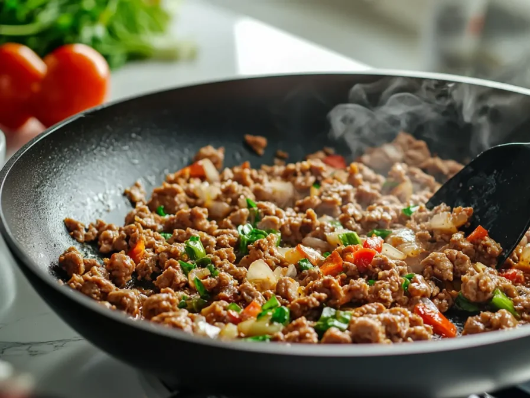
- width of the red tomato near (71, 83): 2.7in
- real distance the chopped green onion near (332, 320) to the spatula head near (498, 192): 5.8in
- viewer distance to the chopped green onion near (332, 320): 18.1in
